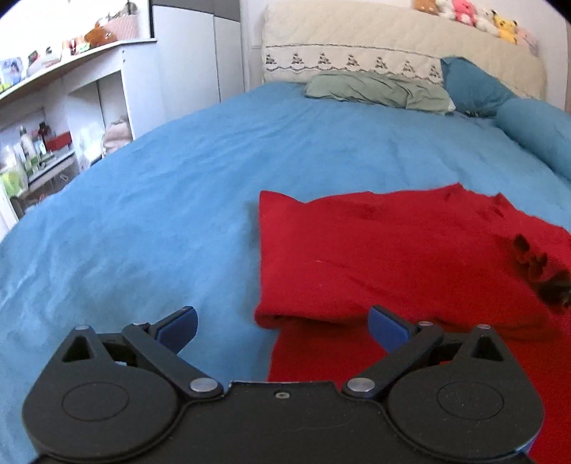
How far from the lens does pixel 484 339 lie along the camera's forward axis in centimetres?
7.6

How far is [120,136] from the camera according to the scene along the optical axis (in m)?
0.715

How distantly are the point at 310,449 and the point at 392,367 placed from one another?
38mm

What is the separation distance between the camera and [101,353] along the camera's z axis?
67mm

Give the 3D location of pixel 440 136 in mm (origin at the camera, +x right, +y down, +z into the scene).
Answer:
(409, -297, 573)

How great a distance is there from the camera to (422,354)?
7.4cm

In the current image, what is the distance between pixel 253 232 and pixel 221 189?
102mm

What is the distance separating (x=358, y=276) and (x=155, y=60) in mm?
956

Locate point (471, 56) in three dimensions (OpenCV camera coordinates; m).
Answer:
(1.060, -1.094, 0.928)

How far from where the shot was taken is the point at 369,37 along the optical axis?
1077 millimetres

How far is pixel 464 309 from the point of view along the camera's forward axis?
0.518 feet

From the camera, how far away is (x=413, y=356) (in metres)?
0.073

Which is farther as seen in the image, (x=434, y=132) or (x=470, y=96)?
(x=470, y=96)

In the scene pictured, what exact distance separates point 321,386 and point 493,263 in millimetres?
226

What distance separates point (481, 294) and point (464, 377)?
15.3cm

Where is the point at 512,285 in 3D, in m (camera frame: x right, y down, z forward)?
(0.198, 0.031, 0.168)

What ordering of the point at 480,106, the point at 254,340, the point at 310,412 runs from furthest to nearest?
the point at 480,106, the point at 254,340, the point at 310,412

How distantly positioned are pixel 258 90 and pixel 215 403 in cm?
125.2

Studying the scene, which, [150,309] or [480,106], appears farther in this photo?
[480,106]

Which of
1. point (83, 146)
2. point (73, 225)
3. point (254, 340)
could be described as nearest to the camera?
point (254, 340)

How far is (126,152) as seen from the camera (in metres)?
0.441

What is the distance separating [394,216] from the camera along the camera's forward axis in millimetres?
244

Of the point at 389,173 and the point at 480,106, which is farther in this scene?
the point at 480,106
